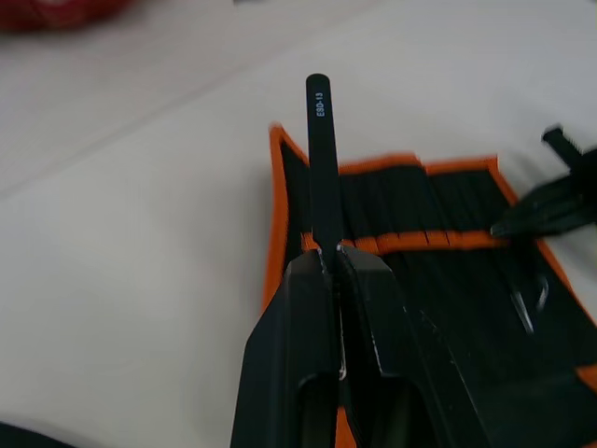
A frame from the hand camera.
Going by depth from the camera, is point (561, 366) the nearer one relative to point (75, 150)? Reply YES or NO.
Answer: YES
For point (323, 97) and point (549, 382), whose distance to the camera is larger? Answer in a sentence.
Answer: From the camera's viewpoint, the farther of point (323, 97) and point (549, 382) is point (549, 382).
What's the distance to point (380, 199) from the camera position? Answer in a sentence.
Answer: The distance from the camera to point (380, 199) comes out to 0.262 m.
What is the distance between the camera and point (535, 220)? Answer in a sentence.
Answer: From the lens, point (535, 220) is about 0.241 m away.
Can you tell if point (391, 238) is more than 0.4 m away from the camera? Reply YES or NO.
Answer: NO
